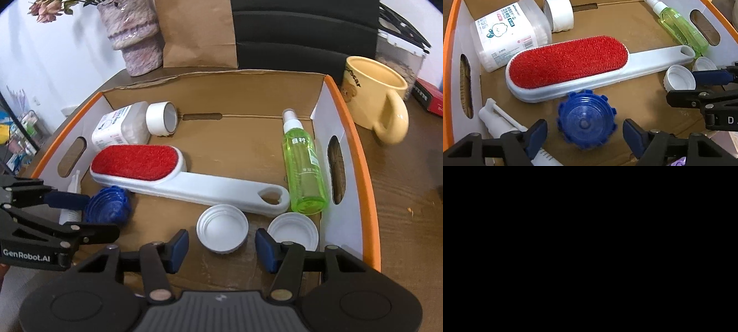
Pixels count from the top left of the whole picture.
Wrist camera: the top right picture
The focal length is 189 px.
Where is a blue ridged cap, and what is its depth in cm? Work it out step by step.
Location: (585, 119)
Edge pixels: (586, 89), (587, 149)
Size in the image = sqrt((587 - 586)**2 + (149 - 89)**2) = 60 px
Physical size ~ 4.9 cm
Depth = focal length * physical size / size in the image = 189 * 4.9 / 60 = 15.4 cm
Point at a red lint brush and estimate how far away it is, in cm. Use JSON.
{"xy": [568, 62], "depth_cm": 18.2}
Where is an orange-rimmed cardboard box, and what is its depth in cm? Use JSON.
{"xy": [449, 40], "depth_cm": 13.3}
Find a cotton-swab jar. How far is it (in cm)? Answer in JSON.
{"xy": [508, 35], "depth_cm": 17.5}
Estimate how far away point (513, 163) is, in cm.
6.8
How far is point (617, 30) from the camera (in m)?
0.26
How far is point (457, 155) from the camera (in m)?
0.07
